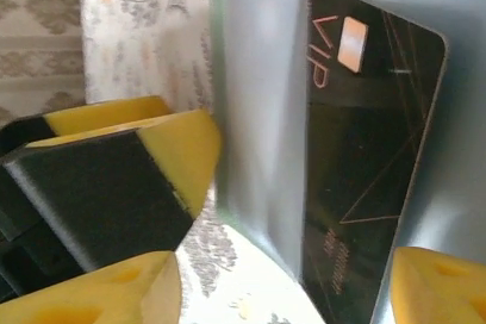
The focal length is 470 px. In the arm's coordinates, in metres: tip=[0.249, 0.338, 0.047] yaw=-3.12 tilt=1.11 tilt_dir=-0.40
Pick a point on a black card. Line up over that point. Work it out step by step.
Black card: pixel (375, 63)
Going straight down, the gripper lands at: (383, 245)
Gap right in the image ≈ -0.001 m
Gap up in the image ≈ 0.041 m
Image right, in the arm's axes = (cos(yaw), sin(yaw)) = (cos(-3.12), sin(-3.12)) = (-1.000, -0.022)
Image up, in the arm's axes = (-sin(yaw), cos(yaw)) = (0.022, -1.000)
Move = gap right × image right + gap up × image up = -0.001 × (-1.000, -0.022) + 0.041 × (0.022, -1.000) = (0.002, -0.041) m
Target = tip + move = (0.249, 0.338) + (0.002, -0.041) = (0.251, 0.297) m
Length of the move = √(0.002² + (-0.041)²) = 0.041 m
Already lined up (within 0.02 m)? 0.041 ≥ 0.02, so no
